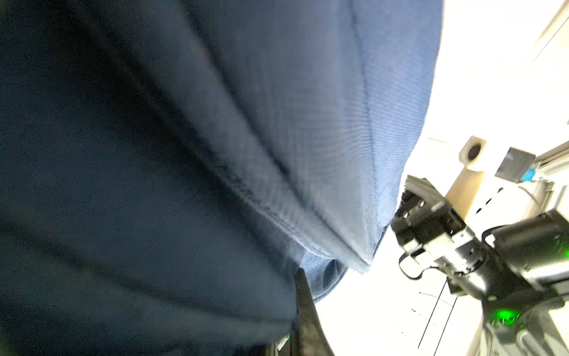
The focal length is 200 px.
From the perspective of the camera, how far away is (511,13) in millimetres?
329

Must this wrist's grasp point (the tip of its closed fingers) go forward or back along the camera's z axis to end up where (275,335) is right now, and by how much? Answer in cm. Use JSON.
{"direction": "back", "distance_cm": 3.0}

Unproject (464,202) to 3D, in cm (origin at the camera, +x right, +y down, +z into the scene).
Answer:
(19.8, 3.2, 21.8)

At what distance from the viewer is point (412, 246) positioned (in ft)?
0.784

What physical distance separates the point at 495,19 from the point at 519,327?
1.453 ft

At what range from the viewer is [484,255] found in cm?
22.8

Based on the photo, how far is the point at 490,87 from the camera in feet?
1.537

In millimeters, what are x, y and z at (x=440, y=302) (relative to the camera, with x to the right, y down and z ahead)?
(528, 414, 670)

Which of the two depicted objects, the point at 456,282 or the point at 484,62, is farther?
the point at 484,62

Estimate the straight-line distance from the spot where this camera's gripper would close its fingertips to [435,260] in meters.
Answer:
0.246

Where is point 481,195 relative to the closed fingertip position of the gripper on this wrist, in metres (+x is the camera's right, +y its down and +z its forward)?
(0.211, -0.027, 0.118)

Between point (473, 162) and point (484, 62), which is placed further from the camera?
point (484, 62)

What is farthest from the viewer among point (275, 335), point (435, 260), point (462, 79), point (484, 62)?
point (462, 79)

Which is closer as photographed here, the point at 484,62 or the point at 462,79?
the point at 484,62

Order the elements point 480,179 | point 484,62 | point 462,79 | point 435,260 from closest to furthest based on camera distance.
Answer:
1. point 480,179
2. point 435,260
3. point 484,62
4. point 462,79

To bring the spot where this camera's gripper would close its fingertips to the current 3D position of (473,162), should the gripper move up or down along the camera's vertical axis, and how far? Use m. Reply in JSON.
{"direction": "up", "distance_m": 0.060}

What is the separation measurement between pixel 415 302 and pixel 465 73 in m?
0.686

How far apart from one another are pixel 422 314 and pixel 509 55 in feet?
2.405

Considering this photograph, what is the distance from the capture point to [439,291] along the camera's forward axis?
67.4cm

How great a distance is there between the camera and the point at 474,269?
0.784ft

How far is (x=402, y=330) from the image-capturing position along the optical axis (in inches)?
27.45

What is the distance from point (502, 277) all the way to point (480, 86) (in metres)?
0.451

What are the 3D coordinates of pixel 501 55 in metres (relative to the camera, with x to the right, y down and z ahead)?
(0.433, -0.216, 0.394)

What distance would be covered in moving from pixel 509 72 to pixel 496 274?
42.3 cm

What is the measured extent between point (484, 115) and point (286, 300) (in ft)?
2.498

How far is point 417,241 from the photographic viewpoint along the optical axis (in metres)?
0.233

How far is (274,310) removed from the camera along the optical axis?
7.2 centimetres
